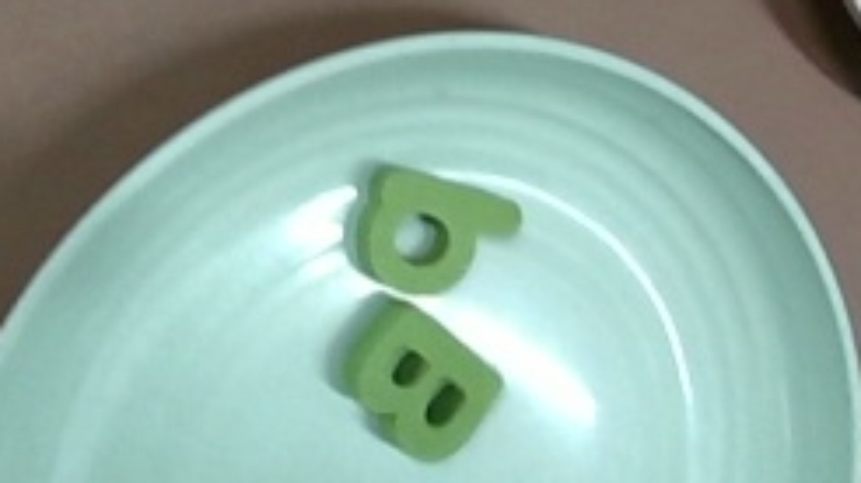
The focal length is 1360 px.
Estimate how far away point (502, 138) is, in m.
0.284
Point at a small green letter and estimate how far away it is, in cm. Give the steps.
Location: (425, 386)
Edges: (381, 427), (453, 337)
Size in pixels = sqrt((453 - 381)^2 + (427 - 337)^2) = 115 px
Actual size: about 2.3 cm
Depth = focal length * actual size / size in pixels = 1360 * 2.3 / 115 = 27.2 cm
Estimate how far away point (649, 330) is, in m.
0.310
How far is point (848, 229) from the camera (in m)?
0.342
